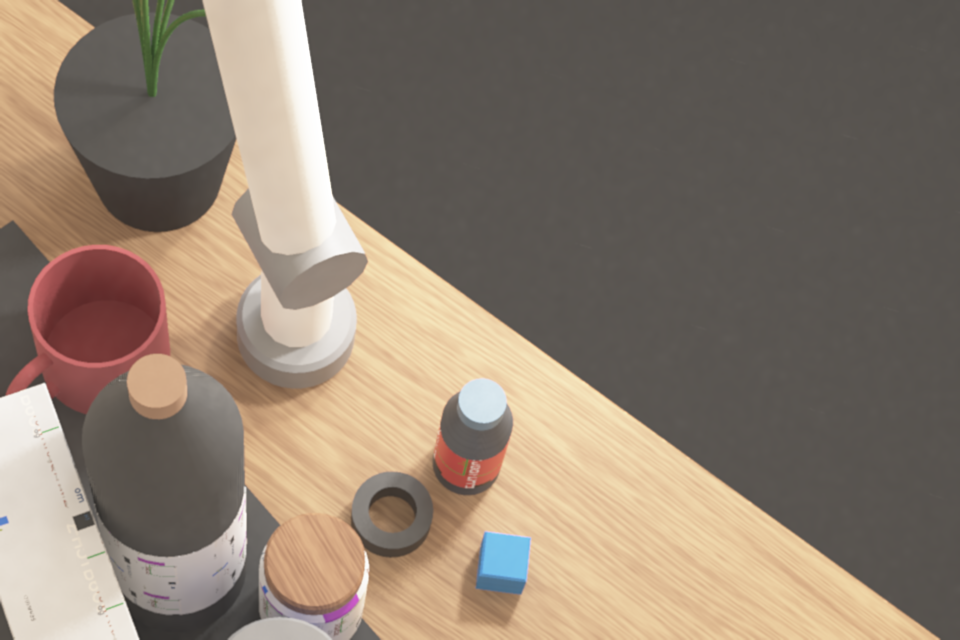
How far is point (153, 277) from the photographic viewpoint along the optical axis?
4.339 ft

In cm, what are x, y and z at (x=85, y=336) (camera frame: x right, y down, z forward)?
(-26.8, 1.1, 138.5)

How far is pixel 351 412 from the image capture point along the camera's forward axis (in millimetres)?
1387

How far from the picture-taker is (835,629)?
1.36 meters

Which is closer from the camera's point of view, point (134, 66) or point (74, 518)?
point (74, 518)

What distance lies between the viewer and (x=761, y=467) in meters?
2.31

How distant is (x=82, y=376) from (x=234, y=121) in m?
0.28

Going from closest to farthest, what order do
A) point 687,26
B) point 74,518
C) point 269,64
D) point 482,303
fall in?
1. point 269,64
2. point 74,518
3. point 482,303
4. point 687,26

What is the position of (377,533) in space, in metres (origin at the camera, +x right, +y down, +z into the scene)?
(-0.067, 0.139, 1.333)

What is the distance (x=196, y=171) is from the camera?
52.42 inches

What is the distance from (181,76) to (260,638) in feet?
1.31

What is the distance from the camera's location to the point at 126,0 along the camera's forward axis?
8.146ft

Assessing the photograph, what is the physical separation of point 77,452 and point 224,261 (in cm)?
17.2

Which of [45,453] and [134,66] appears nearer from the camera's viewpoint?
[45,453]

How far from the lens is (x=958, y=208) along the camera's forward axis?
2475mm

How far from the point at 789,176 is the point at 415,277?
1127 millimetres

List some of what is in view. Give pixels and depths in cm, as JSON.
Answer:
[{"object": "block", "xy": [503, 563], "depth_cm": 132.1}]

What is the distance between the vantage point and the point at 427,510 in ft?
4.41
